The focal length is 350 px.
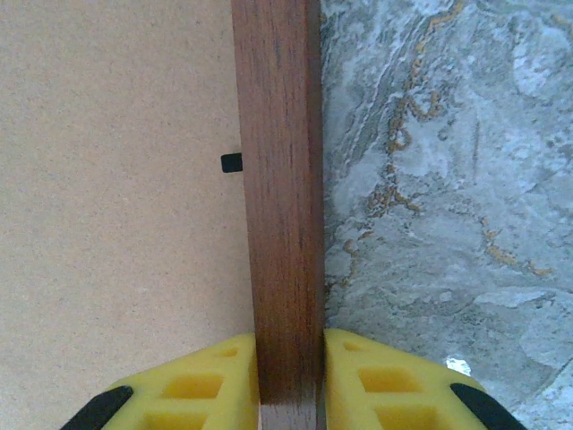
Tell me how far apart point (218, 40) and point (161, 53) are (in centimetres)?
1.6

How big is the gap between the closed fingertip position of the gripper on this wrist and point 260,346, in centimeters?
1.2

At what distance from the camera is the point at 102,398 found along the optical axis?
61 mm

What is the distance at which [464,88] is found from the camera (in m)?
0.074

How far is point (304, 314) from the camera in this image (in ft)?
0.256

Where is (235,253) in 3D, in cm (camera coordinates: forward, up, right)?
(9.8, -1.1, -1.5)

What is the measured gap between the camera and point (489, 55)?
72mm

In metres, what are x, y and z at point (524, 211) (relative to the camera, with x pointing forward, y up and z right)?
(0.077, 0.001, 0.053)

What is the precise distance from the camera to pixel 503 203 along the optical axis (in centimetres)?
7.8

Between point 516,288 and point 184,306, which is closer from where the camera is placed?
point 516,288

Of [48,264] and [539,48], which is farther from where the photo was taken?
[48,264]

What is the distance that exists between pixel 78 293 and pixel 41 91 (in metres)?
0.062

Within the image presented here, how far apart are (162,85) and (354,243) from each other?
0.064 metres

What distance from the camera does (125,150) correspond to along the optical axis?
97 millimetres

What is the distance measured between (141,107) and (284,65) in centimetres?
4.5

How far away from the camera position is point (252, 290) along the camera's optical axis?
0.082m

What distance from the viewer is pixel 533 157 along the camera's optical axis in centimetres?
7.4

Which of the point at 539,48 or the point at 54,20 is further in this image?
the point at 54,20

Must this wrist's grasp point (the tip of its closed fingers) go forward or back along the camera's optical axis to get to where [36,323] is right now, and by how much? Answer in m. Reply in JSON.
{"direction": "forward", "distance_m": 0.026}

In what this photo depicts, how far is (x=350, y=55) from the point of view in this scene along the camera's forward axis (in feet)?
0.257

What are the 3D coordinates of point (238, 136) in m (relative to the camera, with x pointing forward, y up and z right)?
(0.089, 0.020, -0.012)

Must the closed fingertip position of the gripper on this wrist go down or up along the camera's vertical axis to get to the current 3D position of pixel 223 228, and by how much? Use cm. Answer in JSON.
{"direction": "up", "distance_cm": 3.2}

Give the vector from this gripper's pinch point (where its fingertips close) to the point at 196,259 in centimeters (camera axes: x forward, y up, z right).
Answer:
(0.8, 2.3, -2.7)

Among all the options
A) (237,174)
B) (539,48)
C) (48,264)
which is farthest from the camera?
(48,264)

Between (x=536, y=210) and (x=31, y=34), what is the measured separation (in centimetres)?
13.5

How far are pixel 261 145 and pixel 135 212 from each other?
0.163 ft

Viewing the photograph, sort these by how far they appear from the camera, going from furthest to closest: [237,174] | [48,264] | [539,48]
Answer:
[48,264] > [237,174] > [539,48]
